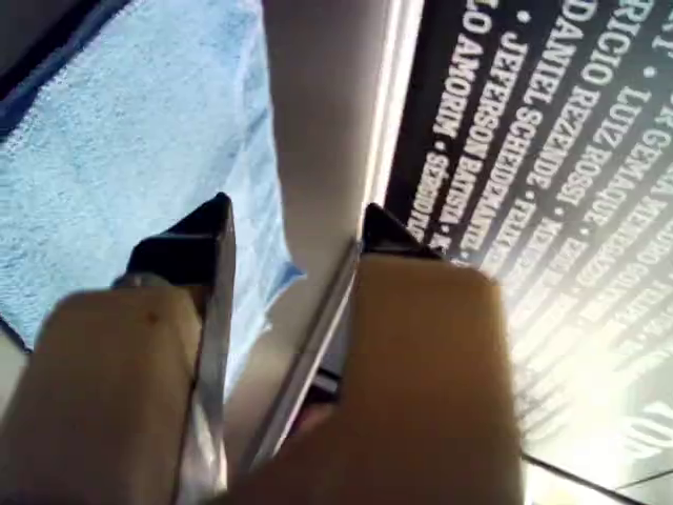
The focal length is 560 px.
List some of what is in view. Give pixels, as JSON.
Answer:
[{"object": "cloth", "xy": [126, 137]}]

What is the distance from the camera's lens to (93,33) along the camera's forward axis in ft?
0.45

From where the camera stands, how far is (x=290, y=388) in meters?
0.76

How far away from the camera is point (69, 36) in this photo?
0.14 m

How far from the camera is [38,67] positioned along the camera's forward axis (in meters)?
0.13

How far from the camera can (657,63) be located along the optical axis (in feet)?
1.69

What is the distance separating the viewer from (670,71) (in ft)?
1.69

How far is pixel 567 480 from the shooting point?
1.23 m
